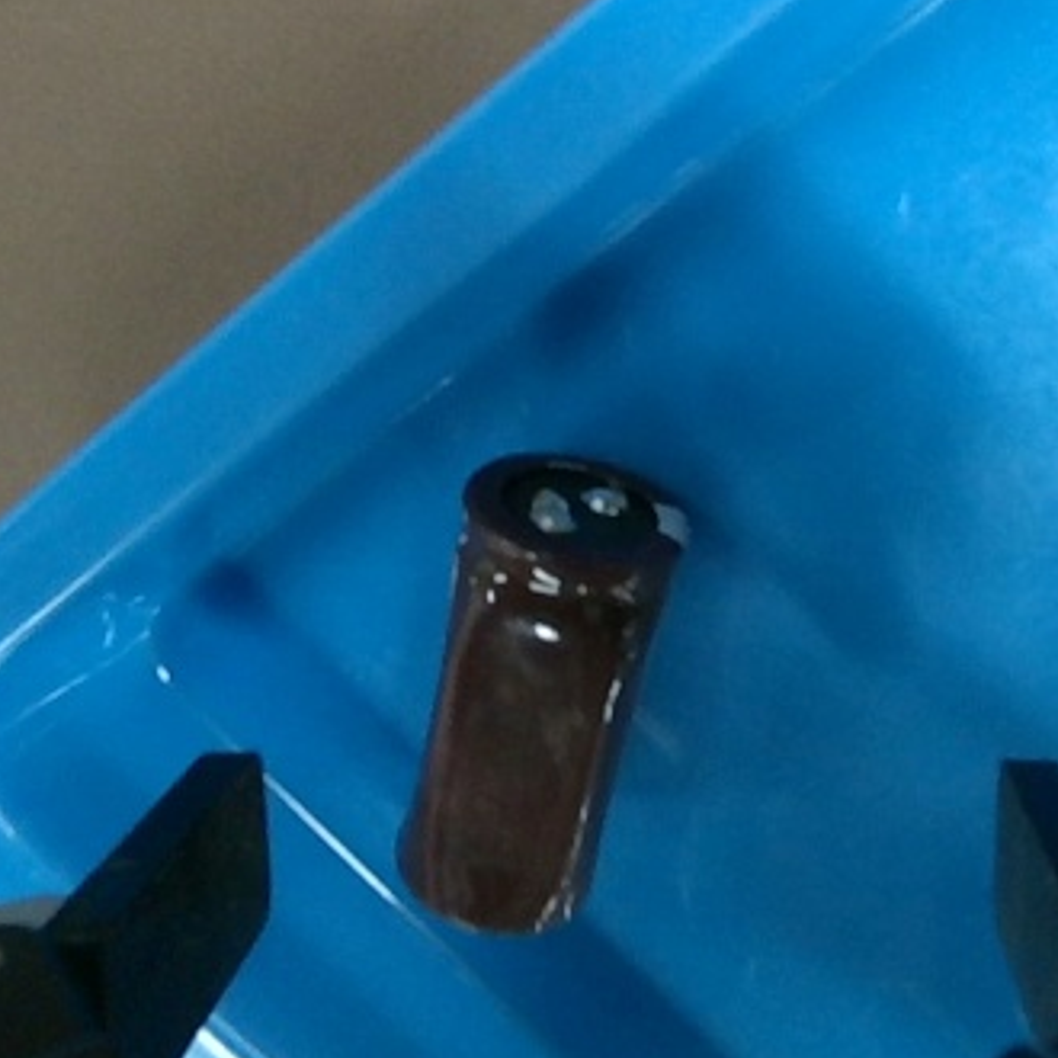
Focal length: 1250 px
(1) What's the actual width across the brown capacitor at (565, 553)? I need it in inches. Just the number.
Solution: 1.0
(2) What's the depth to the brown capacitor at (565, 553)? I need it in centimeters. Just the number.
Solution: 15.3
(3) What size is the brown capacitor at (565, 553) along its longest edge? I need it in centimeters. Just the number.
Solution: 6.5
